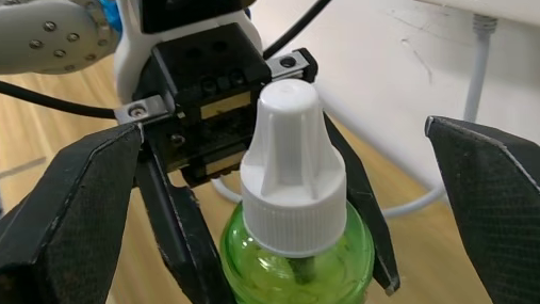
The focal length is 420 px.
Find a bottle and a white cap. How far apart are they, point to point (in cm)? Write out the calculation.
Bottle: at (296, 248), depth ≈ 10.1 cm
White cap: at (294, 186), depth ≈ 9.7 cm
Offset across the image ≈ 1.6 cm
Depth offset = 10.1 - 9.7 = 0.4 cm
Straight-line distance = √(offset across the image² + depth offset²) = √(1.6² + 0.4²) = 1.6 cm
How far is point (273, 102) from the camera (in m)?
0.09
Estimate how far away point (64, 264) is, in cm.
6.3
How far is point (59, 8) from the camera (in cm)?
19.1
